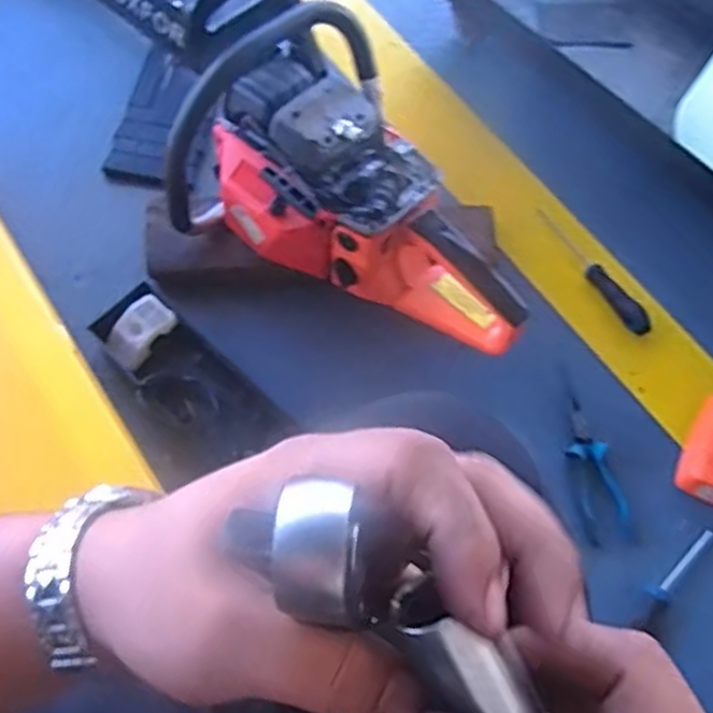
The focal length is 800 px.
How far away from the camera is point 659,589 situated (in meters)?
0.861

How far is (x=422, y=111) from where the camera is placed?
1.088m

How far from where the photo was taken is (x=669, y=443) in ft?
3.069

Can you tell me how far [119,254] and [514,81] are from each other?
59.2cm

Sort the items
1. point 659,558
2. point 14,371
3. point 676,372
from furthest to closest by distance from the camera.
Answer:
1. point 676,372
2. point 659,558
3. point 14,371

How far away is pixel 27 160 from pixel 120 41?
0.220 metres

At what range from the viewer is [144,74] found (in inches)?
42.20

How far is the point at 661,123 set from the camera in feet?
3.404

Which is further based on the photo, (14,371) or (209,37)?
(209,37)

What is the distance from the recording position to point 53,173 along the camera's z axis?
1040mm

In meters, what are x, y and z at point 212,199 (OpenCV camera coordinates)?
(-0.179, -0.194, 0.966)

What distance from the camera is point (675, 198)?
1.129 metres

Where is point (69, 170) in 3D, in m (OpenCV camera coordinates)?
(-0.389, -0.253, 1.035)

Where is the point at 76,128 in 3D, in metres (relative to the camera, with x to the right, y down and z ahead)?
(-0.389, -0.318, 1.061)

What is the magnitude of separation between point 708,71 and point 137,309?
69.4 cm

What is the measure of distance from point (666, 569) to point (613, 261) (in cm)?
35.3

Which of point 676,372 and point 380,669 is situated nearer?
point 380,669

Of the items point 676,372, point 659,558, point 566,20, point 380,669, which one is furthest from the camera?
point 566,20

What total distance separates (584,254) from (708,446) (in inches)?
10.06

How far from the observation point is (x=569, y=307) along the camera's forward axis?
3.265ft

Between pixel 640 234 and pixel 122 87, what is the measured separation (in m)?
0.743

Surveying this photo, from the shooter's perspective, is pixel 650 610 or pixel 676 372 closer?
pixel 650 610

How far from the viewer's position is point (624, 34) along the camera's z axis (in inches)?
42.52
